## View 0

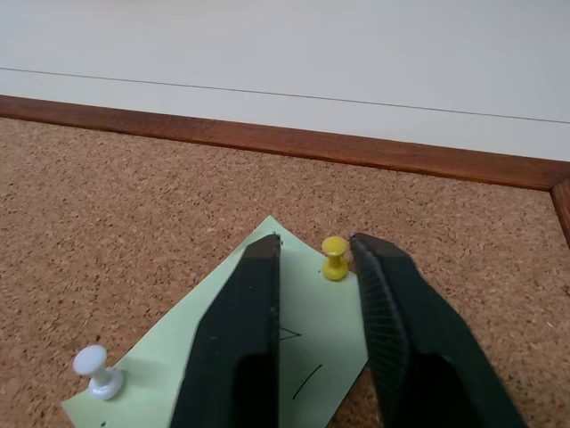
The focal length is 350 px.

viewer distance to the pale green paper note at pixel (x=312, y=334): 0.092 metres
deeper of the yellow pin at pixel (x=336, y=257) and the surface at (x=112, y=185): the surface at (x=112, y=185)
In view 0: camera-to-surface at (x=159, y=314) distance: 0.099 metres
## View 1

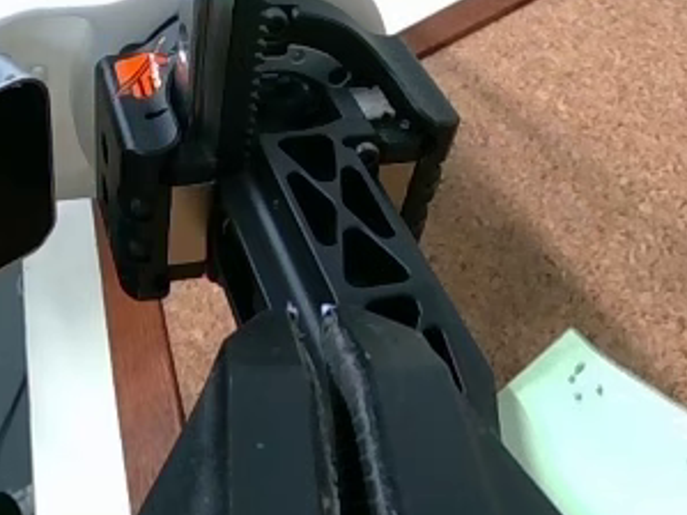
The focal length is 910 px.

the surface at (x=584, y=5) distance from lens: 0.334 metres
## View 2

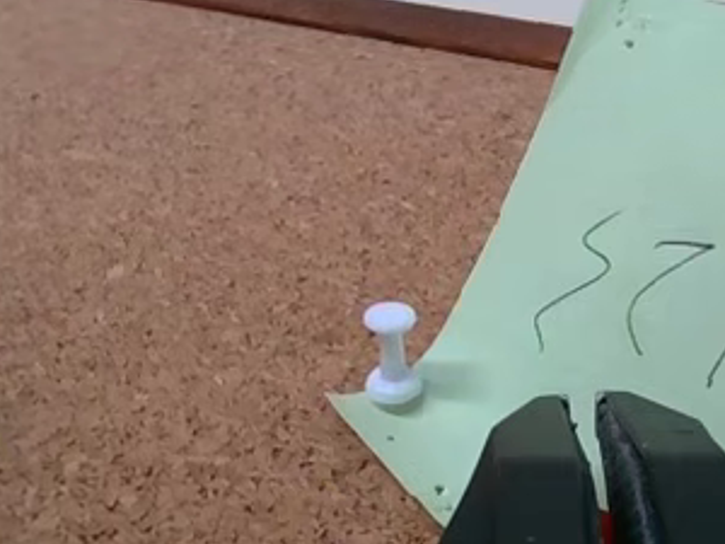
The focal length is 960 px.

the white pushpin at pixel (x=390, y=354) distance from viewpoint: 0.125 metres
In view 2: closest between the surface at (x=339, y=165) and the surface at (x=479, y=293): the surface at (x=479, y=293)
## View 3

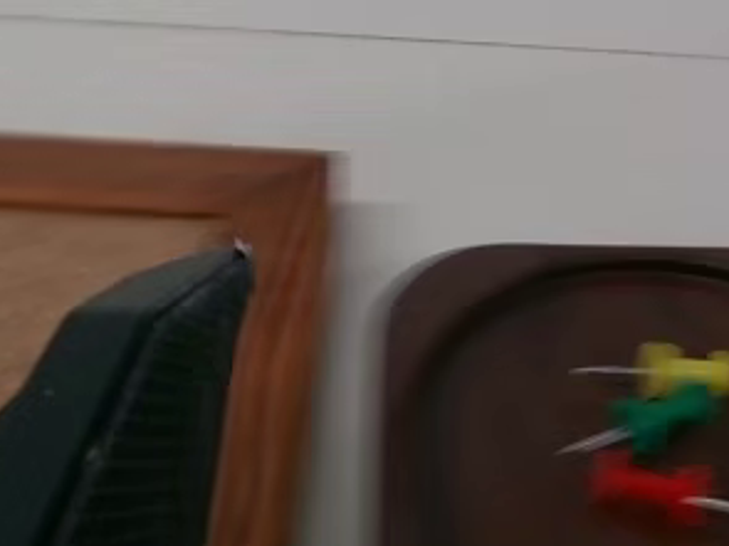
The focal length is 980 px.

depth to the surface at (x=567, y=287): 0.164 metres
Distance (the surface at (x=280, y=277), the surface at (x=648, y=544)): 0.067 metres
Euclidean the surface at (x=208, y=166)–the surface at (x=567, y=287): 0.066 metres
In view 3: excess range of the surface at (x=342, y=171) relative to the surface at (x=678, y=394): 0.048 metres
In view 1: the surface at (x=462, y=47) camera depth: 0.341 metres
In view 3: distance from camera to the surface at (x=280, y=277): 0.155 metres
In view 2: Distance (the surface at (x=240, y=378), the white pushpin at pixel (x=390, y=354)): 0.025 metres
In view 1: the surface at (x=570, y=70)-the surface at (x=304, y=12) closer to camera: the surface at (x=304, y=12)
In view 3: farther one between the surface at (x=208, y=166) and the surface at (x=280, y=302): the surface at (x=208, y=166)
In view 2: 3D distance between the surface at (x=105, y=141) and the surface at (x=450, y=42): 0.078 metres
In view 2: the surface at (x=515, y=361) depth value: 0.126 metres
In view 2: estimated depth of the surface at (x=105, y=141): 0.205 metres
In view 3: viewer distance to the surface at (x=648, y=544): 0.131 metres
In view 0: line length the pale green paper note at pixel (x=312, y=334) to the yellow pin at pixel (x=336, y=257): 0.022 metres
